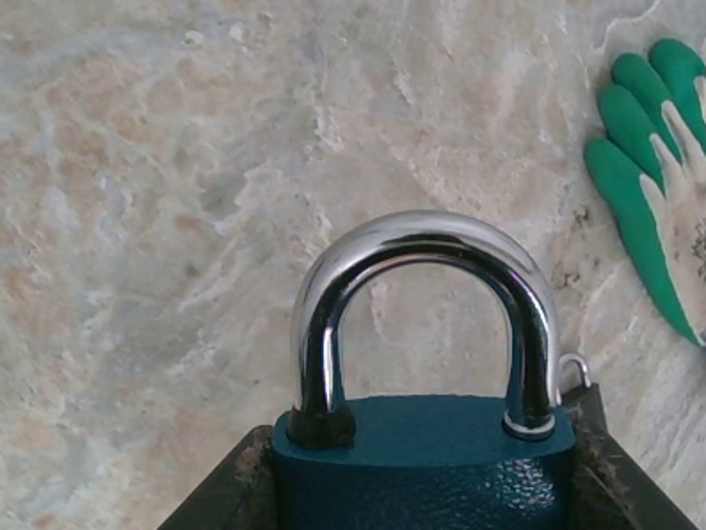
The camera sees the green-and-white glove near [696, 208] at a depth of 36.1 cm.
The marbled table near [112, 57] appears at a camera distance of 23.8 cm.
The depth at pixel [70, 393] is 24.2 cm.
